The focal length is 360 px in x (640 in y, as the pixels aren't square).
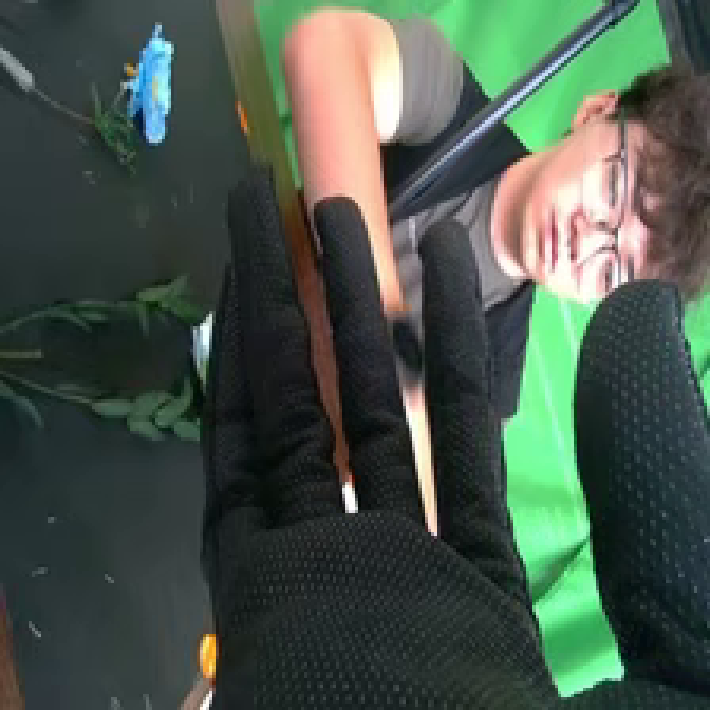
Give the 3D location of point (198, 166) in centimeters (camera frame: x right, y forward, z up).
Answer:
(-13.6, 30.2, 8.9)

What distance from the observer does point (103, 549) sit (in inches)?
6.47

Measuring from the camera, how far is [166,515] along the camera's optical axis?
0.655 ft

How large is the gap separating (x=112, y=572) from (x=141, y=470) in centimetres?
3.3

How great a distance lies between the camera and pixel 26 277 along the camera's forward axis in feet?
0.530

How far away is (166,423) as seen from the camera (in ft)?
0.676

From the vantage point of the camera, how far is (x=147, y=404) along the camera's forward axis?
0.647 feet

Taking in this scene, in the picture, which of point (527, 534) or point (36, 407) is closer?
point (36, 407)

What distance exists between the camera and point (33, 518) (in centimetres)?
14.4

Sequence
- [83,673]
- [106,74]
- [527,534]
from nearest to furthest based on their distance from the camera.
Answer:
[83,673]
[106,74]
[527,534]

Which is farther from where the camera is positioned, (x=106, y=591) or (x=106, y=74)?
(x=106, y=74)

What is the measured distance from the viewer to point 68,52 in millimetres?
208

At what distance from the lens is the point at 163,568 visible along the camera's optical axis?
0.190m

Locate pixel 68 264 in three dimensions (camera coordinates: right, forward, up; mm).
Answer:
(-147, 180, 25)

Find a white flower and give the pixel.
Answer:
(201,347)

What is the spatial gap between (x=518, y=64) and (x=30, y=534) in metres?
1.558

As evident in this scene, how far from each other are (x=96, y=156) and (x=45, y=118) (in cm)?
2.5

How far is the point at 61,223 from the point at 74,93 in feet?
0.178
